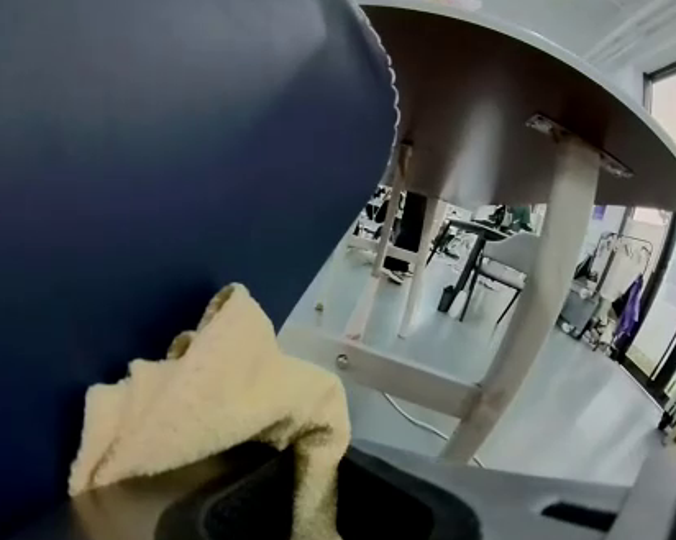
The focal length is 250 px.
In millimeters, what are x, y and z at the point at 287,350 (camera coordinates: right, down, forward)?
(-59, 95, 278)

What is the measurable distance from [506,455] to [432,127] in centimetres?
110.4

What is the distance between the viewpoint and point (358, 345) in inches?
10.73

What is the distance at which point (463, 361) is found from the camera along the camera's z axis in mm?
1298

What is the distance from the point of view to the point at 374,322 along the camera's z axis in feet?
4.828

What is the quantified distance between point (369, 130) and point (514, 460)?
1186 mm

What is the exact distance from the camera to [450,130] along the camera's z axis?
333 millimetres

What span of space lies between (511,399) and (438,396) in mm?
86

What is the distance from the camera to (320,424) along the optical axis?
83 millimetres

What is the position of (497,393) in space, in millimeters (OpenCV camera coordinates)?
(184, 129, 232)

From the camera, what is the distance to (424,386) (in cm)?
25.6

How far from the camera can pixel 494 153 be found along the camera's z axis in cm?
34.4

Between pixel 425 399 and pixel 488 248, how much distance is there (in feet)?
5.725

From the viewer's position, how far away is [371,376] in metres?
0.266

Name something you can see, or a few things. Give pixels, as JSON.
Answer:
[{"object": "yellow cloth", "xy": [219, 398]}]
